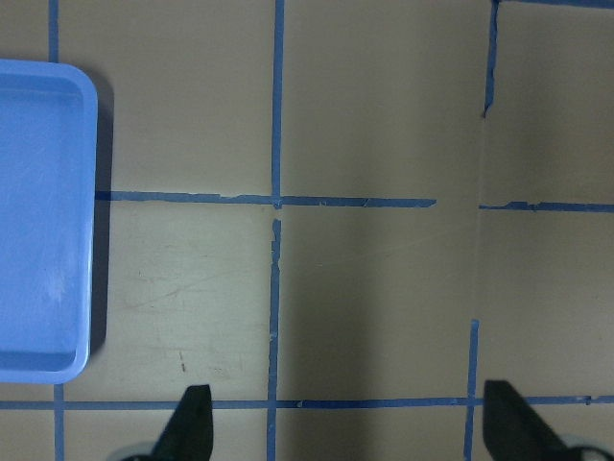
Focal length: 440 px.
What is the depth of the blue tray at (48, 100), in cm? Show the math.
True size ≈ 33.1 cm
Edge pixels: (48, 62), (48, 382)
Apparent size = 382 - 62 = 320 px
Depth = focal length · true size / apparent size = 440 · 33.1 / 320 = 45.5 cm
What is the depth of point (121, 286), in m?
0.496
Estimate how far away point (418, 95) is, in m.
0.506
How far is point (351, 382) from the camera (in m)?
0.527
